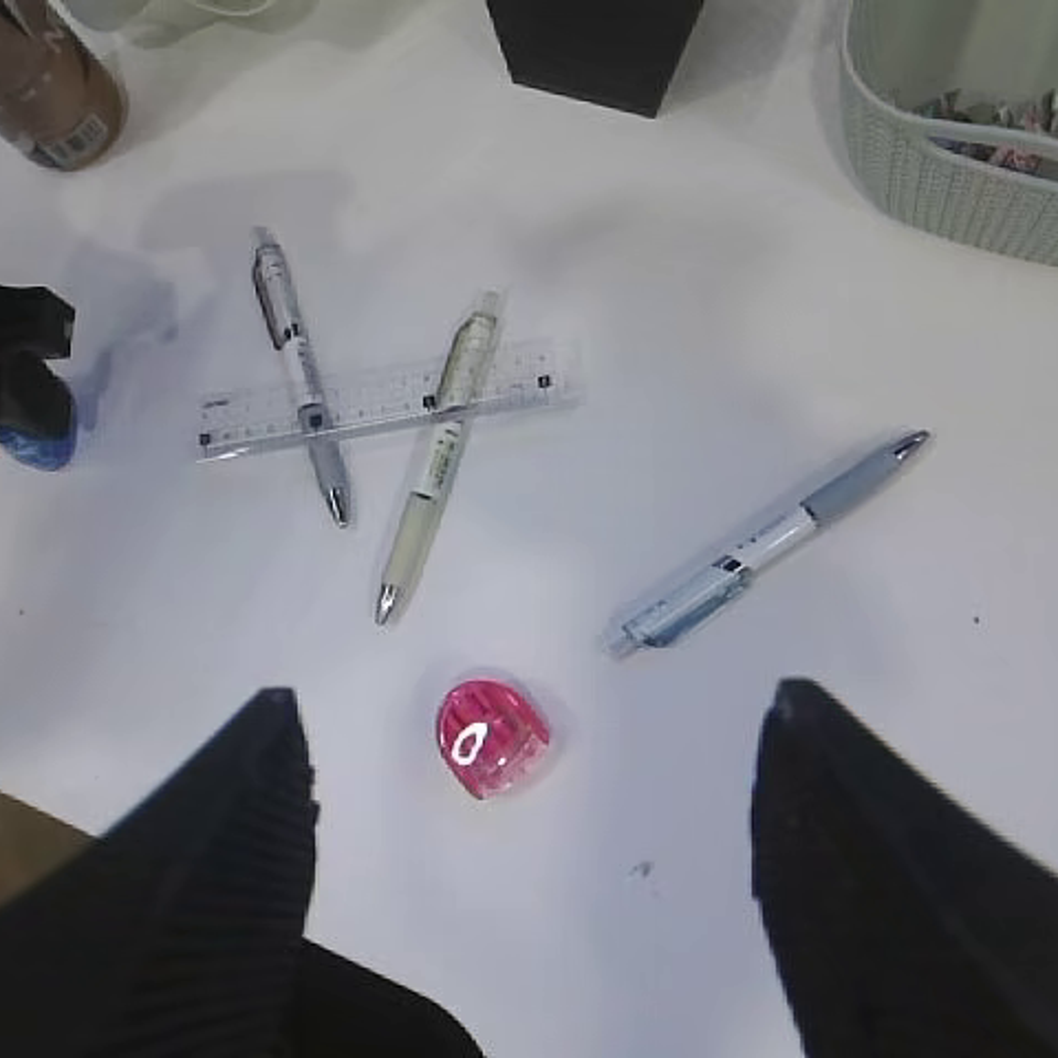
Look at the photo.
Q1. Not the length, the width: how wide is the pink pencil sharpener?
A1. 1.6 inches

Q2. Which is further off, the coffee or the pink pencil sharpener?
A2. the coffee

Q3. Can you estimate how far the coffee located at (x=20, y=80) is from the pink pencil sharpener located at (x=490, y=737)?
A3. 13.7 inches

